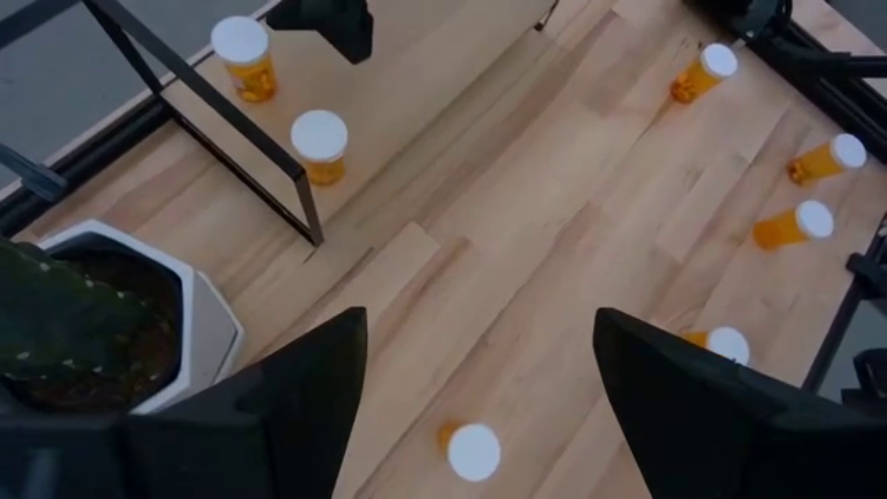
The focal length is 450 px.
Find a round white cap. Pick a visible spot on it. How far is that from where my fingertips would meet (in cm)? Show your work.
Where the fingertips would meet: at (487, 332), depth ≈ 11.0 cm
Round white cap: at (473, 449), depth ≈ 37.2 cm
Forward = object depth − fingertip depth = 37.2 − 11.0 = 26.2 cm
Right of the fingertips ≈ 1.2 cm
Down from the fingertips ≈ 14.3 cm
Distance = √(forward² + right² + down²) = √(26.2² + 1.2² + 14.3²) = 29.9 cm
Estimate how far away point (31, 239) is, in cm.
40.2
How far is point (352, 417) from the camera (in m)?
0.097
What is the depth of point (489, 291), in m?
0.477
